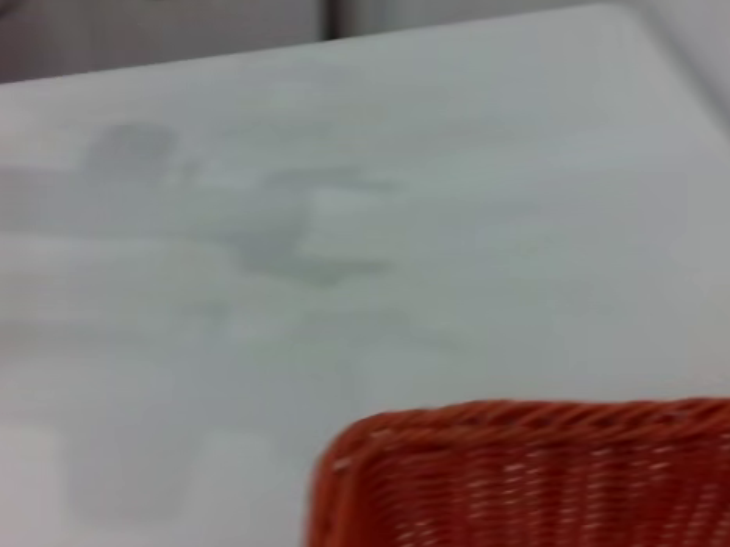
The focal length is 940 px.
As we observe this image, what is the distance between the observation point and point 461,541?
0.43 metres

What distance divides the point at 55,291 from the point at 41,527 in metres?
0.18

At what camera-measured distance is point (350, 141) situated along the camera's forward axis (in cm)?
72.2

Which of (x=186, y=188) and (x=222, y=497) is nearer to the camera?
(x=222, y=497)

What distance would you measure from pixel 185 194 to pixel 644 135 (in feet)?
1.12

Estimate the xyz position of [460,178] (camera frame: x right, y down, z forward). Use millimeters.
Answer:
(68, -68, 682)

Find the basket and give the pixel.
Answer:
[463, 504]

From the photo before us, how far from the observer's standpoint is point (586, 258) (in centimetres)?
61.5

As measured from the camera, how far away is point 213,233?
2.141ft

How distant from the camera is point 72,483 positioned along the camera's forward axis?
0.50 metres

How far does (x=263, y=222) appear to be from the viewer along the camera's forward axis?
658mm

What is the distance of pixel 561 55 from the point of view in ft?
2.60

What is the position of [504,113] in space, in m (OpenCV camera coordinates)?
(0.107, -0.124, 0.738)

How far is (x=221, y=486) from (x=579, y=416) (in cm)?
20.0

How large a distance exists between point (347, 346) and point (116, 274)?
0.17 m

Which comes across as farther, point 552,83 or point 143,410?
point 552,83

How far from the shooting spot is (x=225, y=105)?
2.519 feet
